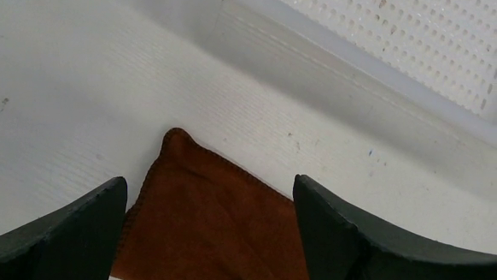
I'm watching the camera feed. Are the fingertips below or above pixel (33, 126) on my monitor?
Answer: below
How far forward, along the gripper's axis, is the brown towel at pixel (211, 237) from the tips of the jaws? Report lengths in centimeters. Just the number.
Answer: 3.1
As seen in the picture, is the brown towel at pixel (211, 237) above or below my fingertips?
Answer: below
